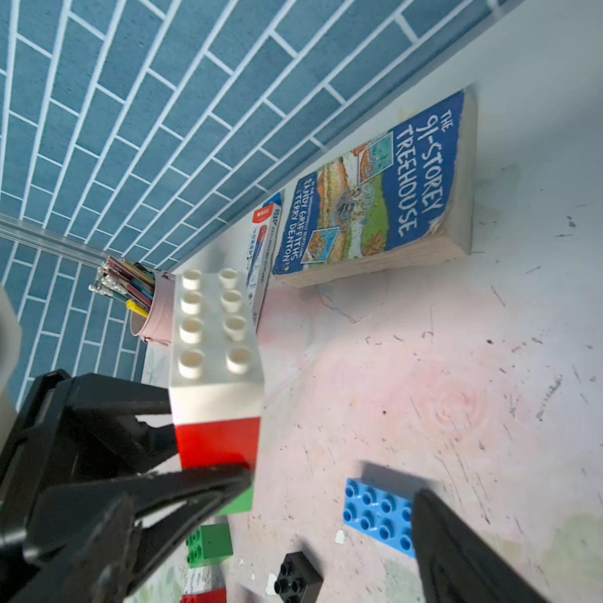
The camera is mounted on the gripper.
(1) If the paperback at (378, 194) rolls and bumps the pen packet at (261, 252), does the pen packet at (261, 252) get pushed right or left as the camera sees it?
Solution: Left.
(2) From the viewpoint of someone looking back toward the camera, is the pen packet at (261, 252) right of the paperback at (378, 194)?
Solution: Yes.
(3) Would the pen packet at (261, 252) need a longer hook than the paperback at (378, 194) to pull it in to the camera?
Solution: Yes.
(4) Leaving out the nearer of the paperback at (378, 194) and the pen packet at (261, 252) to the camera, is the pen packet at (261, 252) the one left?
Solution: Yes.
